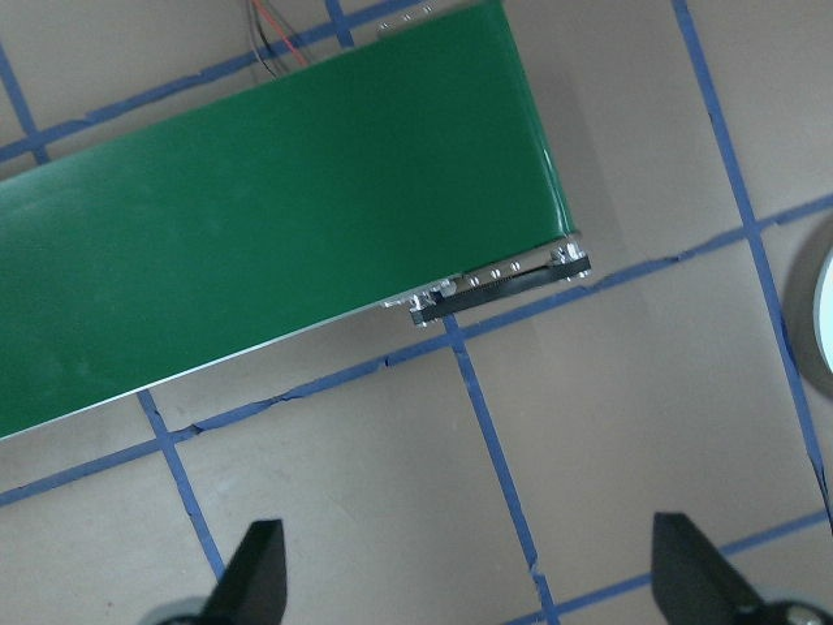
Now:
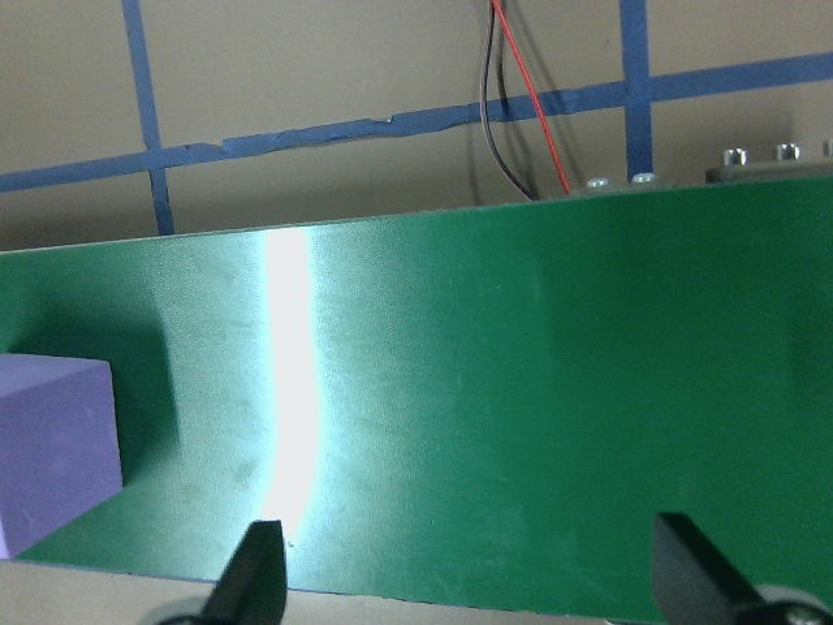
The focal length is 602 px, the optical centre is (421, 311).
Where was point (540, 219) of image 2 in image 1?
[300, 81]
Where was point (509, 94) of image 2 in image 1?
[269, 41]
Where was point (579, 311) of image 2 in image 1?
[335, 124]
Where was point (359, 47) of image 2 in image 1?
[167, 33]
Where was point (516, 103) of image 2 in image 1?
[275, 46]
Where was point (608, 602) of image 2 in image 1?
[401, 280]
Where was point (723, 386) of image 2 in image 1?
[415, 141]
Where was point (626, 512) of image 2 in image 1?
[394, 226]
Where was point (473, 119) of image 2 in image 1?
[252, 60]
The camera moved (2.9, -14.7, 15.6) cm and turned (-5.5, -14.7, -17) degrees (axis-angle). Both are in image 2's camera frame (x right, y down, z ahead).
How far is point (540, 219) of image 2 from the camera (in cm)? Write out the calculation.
Same point in image 1: (300, 81)
Lens distortion: small
Corrected for the turn = (300, 81) rotated by (5.5, 14.7, 17) degrees = (536, 10)
Parallax in y = 10 − 219 = -209 px
Pixels from centre = 10 − 311 = -301 px
Depth = (focal length × move down − pixels from centre × move ahead) / parallax = (602 × (-14.7) − (-301) × 15.6) / (-209) = (-8849.4 − (-4695.6)) / (-209) = -4153.8 / (-209) = 19.9 cm
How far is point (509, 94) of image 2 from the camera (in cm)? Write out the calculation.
Same point in image 1: (269, 41)
Lens distortion: small
Corrected for the turn = (269, 41) rotated by (5.5, 14.7, 17) degrees = (517, -38)
Parallax in y = -38 − 94 = -132 px
Pixels from centre = -38 − 311 = -349 px
Depth = (focal length × move down − pixels from centre × move ahead) / parallax = (602 × (-14.7) − (-349) × 15.6) / (-132) = (-8849.4 − (-5444.4)) / (-132) = -3405 / (-132) = 25.8 cm
